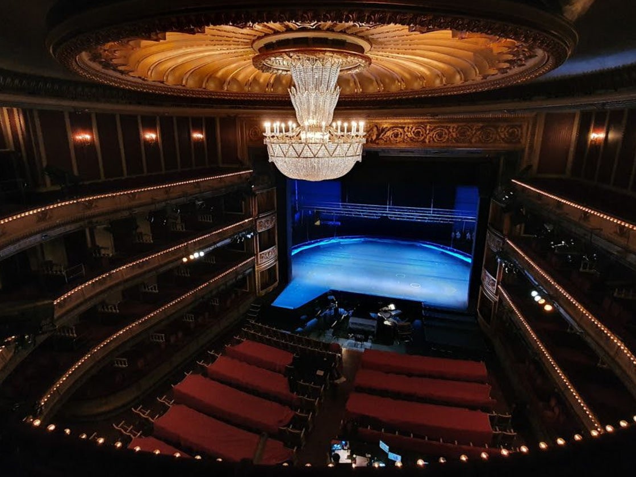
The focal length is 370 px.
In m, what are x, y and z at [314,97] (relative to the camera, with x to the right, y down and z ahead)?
(-0.07, -2.35, 6.16)

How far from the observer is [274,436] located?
8.86m

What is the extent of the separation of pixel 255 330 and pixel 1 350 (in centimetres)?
802

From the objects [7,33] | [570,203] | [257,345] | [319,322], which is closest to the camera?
[7,33]

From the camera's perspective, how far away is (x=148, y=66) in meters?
5.83

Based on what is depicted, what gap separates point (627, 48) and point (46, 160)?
11.9m

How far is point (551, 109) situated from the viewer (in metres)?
9.62

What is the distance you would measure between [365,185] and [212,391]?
14.4m

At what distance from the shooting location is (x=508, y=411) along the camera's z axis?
33.3 feet

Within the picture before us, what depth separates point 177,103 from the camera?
10.2 meters

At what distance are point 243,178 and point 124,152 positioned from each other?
416cm

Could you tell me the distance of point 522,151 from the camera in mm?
11763

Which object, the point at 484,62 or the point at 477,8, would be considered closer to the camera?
the point at 477,8

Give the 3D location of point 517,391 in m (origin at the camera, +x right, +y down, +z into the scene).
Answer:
(5.60, 4.31, 10.59)

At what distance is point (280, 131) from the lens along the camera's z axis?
46.1 feet

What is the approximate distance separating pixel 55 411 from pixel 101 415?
90.8 inches

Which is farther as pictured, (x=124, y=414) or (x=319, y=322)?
(x=319, y=322)

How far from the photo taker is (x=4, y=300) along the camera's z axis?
283 inches

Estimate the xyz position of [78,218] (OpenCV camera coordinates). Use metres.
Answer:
(-5.62, -0.46, 8.57)

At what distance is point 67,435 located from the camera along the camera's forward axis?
5.68 ft

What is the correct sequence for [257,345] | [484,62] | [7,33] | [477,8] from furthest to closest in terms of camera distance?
[257,345], [484,62], [7,33], [477,8]

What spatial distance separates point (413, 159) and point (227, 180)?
7171mm

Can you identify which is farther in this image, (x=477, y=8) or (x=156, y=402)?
(x=156, y=402)
